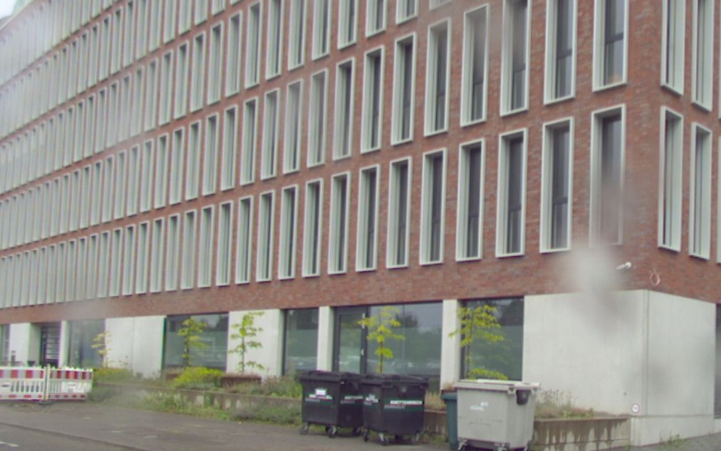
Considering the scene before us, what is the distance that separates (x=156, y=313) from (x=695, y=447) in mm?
23037

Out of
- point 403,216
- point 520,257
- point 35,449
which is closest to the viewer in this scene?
point 35,449

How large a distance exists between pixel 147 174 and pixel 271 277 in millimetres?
10686

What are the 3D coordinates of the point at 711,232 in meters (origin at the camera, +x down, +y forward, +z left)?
(0.10, 17.24, -8.06)

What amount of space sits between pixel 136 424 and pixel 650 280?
13429 mm

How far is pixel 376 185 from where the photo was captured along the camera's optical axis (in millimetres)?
23508

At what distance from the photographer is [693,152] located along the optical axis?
17.1 metres

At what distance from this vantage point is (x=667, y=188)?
16.4 metres

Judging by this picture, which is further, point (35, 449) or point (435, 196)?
point (435, 196)

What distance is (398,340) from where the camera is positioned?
2147cm

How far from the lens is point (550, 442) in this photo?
13300 millimetres

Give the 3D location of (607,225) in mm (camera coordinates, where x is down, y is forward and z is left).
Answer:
(-26, 16920, -5466)

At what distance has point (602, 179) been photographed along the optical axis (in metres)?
16.9

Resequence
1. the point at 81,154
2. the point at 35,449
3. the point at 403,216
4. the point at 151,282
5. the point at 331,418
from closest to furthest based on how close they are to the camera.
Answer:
the point at 35,449
the point at 331,418
the point at 403,216
the point at 151,282
the point at 81,154

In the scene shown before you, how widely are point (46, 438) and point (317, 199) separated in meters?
11.4

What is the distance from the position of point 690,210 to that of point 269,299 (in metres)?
14.4

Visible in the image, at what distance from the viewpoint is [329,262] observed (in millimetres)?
23978

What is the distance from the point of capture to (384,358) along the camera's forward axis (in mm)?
18684

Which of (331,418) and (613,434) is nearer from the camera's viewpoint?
(613,434)

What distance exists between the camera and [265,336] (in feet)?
86.4

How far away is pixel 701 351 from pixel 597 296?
284 centimetres

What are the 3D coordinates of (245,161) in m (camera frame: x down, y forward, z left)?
(-2.13, 28.85, 3.97)

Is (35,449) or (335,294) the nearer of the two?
(35,449)
